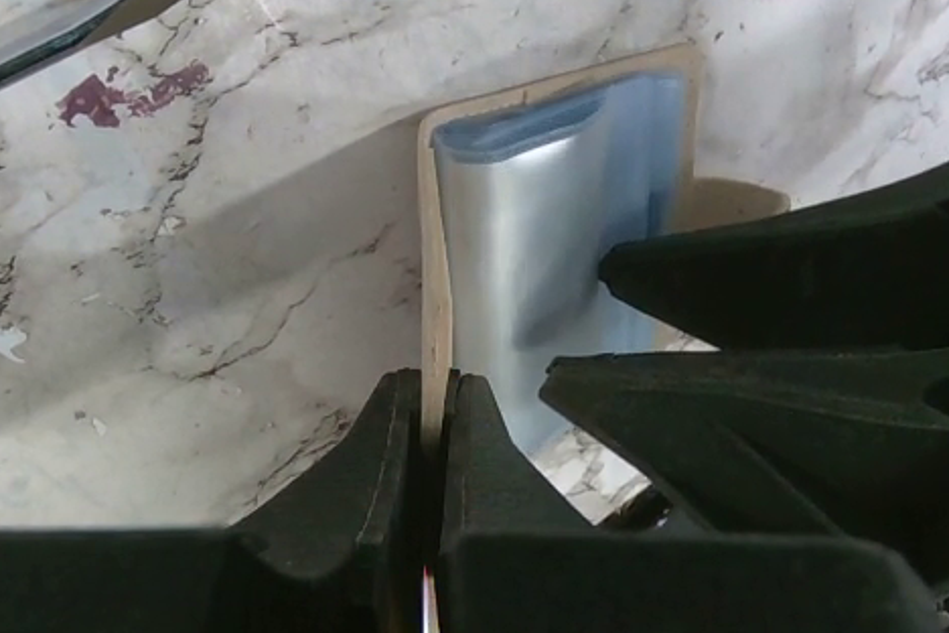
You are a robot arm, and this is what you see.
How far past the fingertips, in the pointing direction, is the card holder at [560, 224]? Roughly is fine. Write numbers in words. Five centimetres.
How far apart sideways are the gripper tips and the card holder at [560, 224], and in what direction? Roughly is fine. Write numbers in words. Three centimetres to the right.
